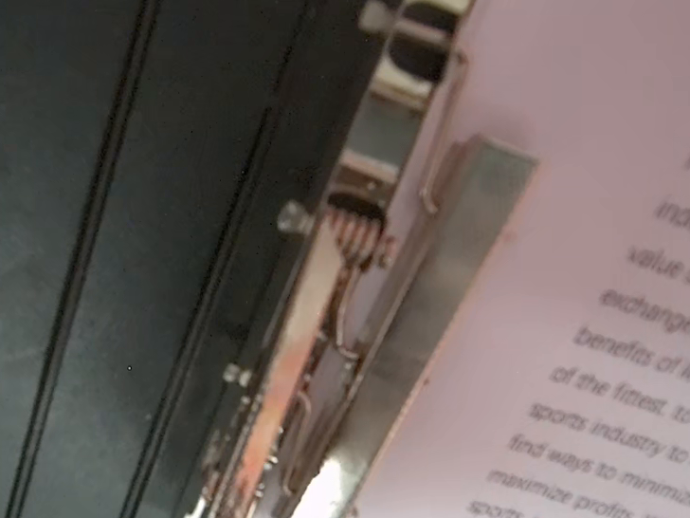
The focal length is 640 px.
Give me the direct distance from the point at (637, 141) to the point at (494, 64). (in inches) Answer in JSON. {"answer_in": 0.9}
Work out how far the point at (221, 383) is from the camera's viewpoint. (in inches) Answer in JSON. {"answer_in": 3.9}
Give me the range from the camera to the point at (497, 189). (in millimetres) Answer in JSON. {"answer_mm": 94}
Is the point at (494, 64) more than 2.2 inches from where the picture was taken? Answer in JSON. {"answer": true}
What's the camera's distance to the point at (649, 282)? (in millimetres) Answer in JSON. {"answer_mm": 105}
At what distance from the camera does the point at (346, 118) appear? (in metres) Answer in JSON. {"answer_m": 0.088}
